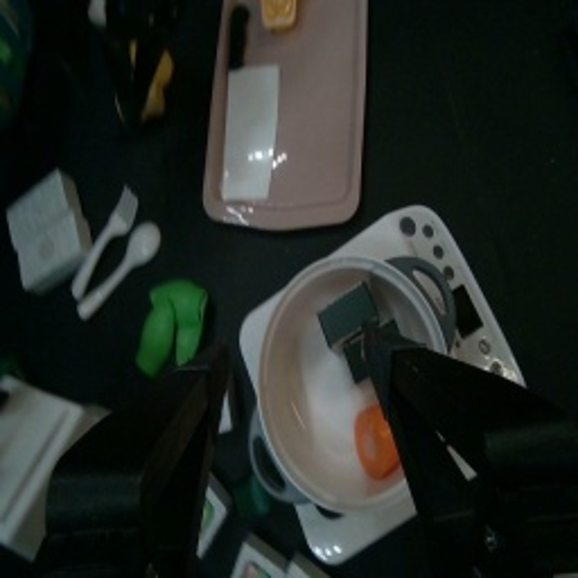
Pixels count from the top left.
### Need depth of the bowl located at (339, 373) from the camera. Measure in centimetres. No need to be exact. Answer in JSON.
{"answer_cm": 27}

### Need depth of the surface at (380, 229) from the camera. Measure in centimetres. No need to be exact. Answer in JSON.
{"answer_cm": 29}

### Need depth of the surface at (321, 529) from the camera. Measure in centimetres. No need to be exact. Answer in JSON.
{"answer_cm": 26}

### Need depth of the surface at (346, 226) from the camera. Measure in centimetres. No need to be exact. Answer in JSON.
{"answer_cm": 32}

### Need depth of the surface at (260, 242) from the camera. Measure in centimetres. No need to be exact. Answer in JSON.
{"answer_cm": 34}

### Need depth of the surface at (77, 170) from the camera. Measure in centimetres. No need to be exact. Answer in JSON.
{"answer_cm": 40}

